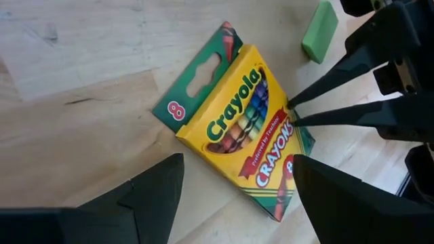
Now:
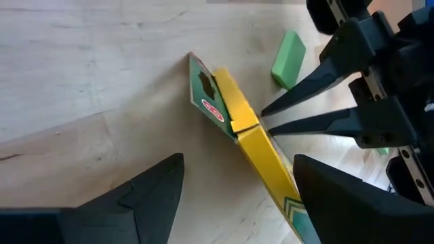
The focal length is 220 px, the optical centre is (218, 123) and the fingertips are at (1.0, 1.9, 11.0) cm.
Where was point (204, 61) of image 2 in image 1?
[238, 29]
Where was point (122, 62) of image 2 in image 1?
[168, 24]
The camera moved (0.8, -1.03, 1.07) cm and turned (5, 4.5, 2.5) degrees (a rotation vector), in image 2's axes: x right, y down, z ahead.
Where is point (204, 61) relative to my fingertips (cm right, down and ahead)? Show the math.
In image 1: (238, 29)
Lens distortion: small
With the camera's turn undone = (238, 29) rotated by (-5, -4.5, -2.5) degrees = (217, 51)
Shift in x = 217 - 204 = 13 px
Pixels from centre = 217 - 218 = -1 px
Depth = (focal length × move right - pixels from centre × move ahead) / shift = (220 × 0.8 - (-1) × 1.07) / 13 = (176 - (-1.07)) / 13 = 177.07 / 13 = 13.6 cm
Right of the camera = (x - centre x) × depth / focal length = (204 - 218) × 13.6 / 220 = -0.9 cm
Down from the camera = (y - centre y) × depth / focal length = (61 - 123) × 13.6 / 220 = -3.8 cm
From the fingertips = (right, down, depth) - fingertips = (-0.9, -3.8, 13.6) - (1.0, 1.9, 11.0) = (-1.9, -5.7, 2.6) cm
Would closing now pinch that exact spot? no
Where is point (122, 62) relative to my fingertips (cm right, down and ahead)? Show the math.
In image 1: (168, 24)
Lens distortion: small
With the camera's turn undone = (168, 24) rotated by (-5, -4.5, -2.5) degrees = (148, 47)
Shift in x = 148 - 122 = 26 px
Pixels from centre = 148 - 218 = -70 px
Depth = (focal length × move right - pixels from centre × move ahead) / shift = (220 × 0.8 - (-70) × 1.07) / 26 = (176 - (-74.9)) / 26 = 250.9 / 26 = 9.7 cm
Right of the camera = (x - centre x) × depth / focal length = (122 - 218) × 9.7 / 220 = -4.2 cm
Down from the camera = (y - centre y) × depth / focal length = (62 - 123) × 9.7 / 220 = -2.7 cm
From the fingertips = (right, down, depth) - fingertips = (-4.2, -2.7, 9.7) - (1.0, 1.9, 11.0) = (-5.2, -4.6, -1.3) cm
Would closing now pinch that exact spot? no
